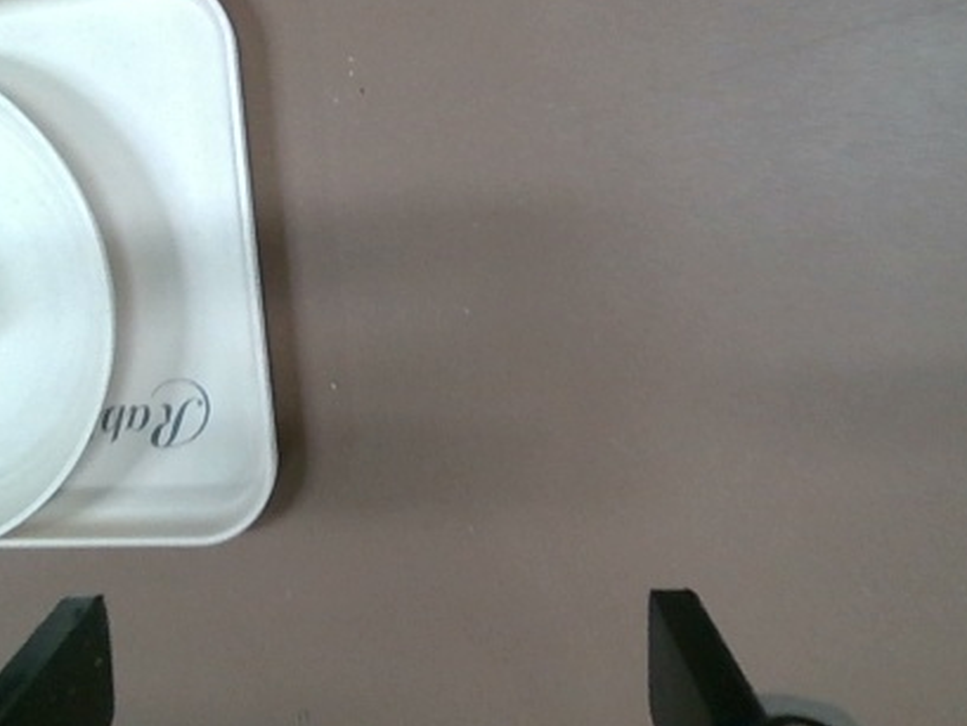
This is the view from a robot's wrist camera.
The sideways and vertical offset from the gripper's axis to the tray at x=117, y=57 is 0.11 m left and 0.12 m up.
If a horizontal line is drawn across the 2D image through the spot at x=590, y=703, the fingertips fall above it.
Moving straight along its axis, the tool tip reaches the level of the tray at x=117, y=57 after 0.20 m.
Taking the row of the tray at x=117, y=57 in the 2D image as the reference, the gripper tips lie below it.
